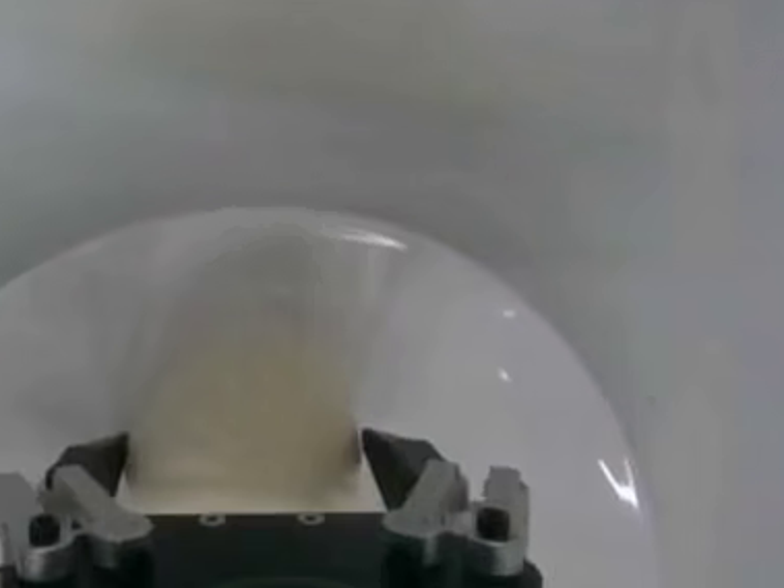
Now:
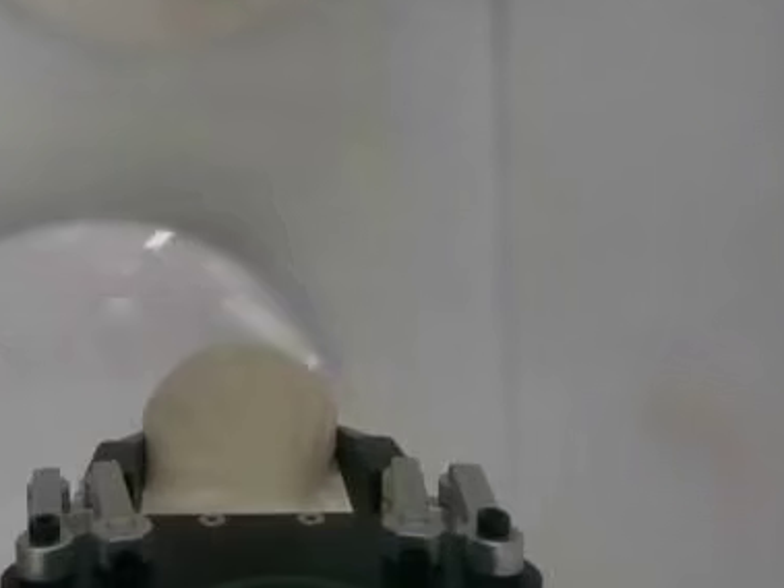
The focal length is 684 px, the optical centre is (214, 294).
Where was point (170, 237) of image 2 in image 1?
[407, 230]
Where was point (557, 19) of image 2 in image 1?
out of view
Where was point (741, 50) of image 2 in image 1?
out of view
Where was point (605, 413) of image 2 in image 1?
out of view
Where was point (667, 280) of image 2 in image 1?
out of view
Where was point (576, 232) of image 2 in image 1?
out of view
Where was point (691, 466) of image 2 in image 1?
out of view
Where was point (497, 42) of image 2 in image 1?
out of view
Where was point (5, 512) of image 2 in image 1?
out of view
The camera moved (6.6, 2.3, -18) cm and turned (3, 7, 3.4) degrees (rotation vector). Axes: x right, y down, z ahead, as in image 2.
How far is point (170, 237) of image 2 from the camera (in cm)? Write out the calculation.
In image 1: (407, 230)
Lens distortion: small
Corrected for the turn = (407, 230) rotated by (-3, -7, -3.4) degrees = (316, 259)
Shift in x = 316 - 170 = 146 px
Pixels from centre = 316 - 214 = 102 px
Depth = (focal length · move right - pixels from centre · move ahead) / shift = (684 · 6.6 - 102 · (-18)) / 146 = (4514.4 - (-1836)) / 146 = 6350.4 / 146 = 43.5 cm
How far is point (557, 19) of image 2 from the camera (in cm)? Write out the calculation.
In image 1: out of view, so can't triangulate
Estimated depth ≈ 50.9 cm
